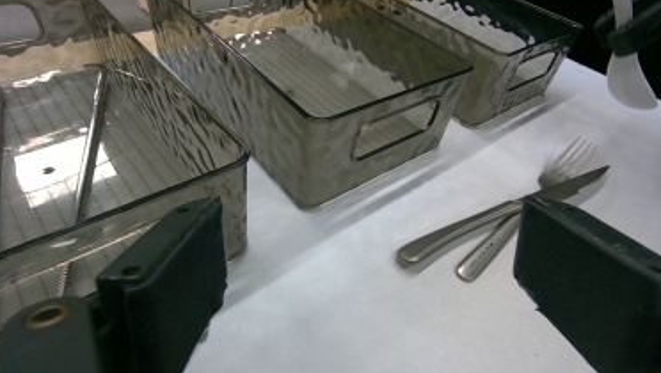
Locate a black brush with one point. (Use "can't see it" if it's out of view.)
can't see it
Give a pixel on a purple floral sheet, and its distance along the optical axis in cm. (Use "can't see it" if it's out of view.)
can't see it
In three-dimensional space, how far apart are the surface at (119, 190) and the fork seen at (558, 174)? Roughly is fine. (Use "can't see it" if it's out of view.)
34 cm
